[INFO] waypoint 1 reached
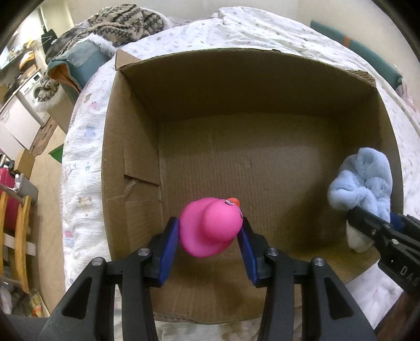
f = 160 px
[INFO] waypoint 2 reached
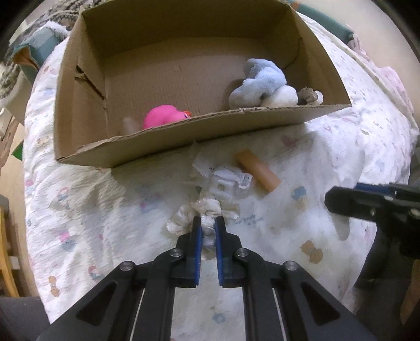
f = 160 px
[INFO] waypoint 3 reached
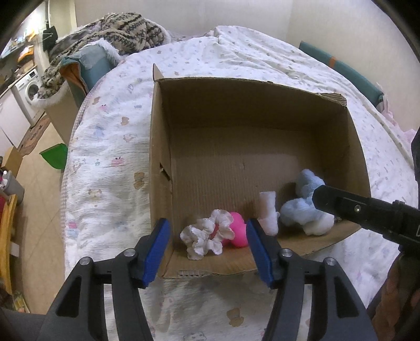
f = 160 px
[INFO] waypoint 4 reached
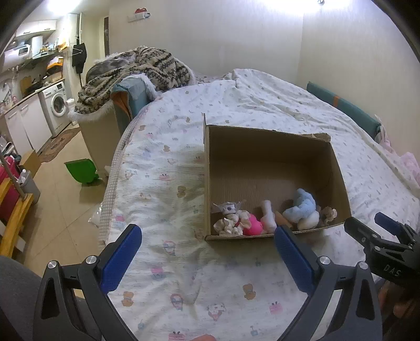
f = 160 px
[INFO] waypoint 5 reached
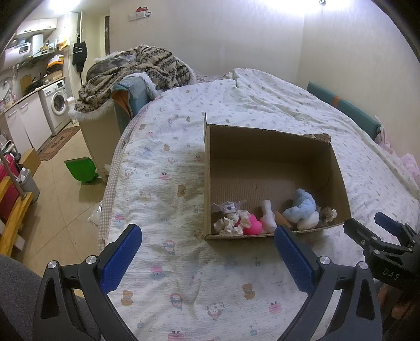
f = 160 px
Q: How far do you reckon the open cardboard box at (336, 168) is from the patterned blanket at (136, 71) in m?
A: A string stretched from the open cardboard box at (336, 168) to the patterned blanket at (136, 71) would measure 0.737 metres.
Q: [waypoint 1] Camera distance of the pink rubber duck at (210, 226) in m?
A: The estimated depth of the pink rubber duck at (210, 226) from the camera is 0.094 metres.
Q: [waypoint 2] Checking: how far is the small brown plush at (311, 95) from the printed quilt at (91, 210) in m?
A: The real-world distance between the small brown plush at (311, 95) and the printed quilt at (91, 210) is approximately 0.294 metres.
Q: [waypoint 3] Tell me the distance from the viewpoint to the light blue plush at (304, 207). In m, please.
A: As far as I can tell, the light blue plush at (304, 207) is 0.165 metres from the camera.
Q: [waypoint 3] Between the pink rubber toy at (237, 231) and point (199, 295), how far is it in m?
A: As the crow flies, point (199, 295) to the pink rubber toy at (237, 231) is 0.093 metres.
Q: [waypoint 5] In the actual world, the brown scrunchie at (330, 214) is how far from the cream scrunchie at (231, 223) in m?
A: The estimated distance from the cream scrunchie at (231, 223) to the brown scrunchie at (330, 214) is 0.227 metres.
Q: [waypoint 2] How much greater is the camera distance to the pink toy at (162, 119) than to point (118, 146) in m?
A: Relative to the camera, the pink toy at (162, 119) is deeper than point (118, 146) by 0.047 metres.
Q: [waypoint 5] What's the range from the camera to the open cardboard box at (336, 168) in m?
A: The camera depth at the open cardboard box at (336, 168) is 0.266 metres.
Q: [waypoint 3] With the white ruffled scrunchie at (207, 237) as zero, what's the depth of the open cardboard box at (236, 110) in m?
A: Along the optical axis, the open cardboard box at (236, 110) is offset behind the white ruffled scrunchie at (207, 237) by 0.039 metres.
